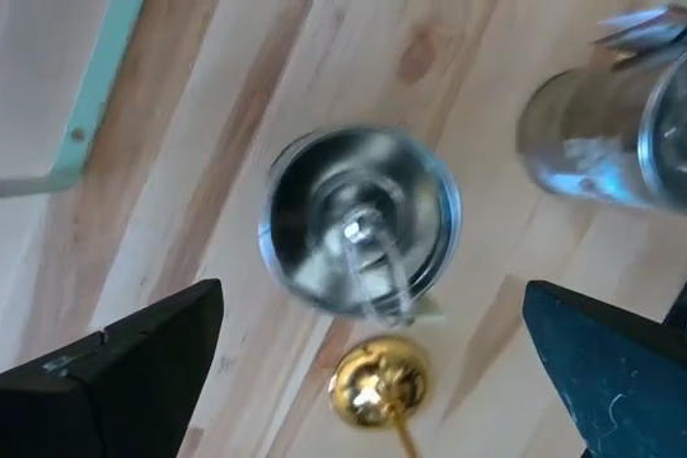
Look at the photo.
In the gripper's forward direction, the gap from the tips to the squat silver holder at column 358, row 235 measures 52 millimetres.
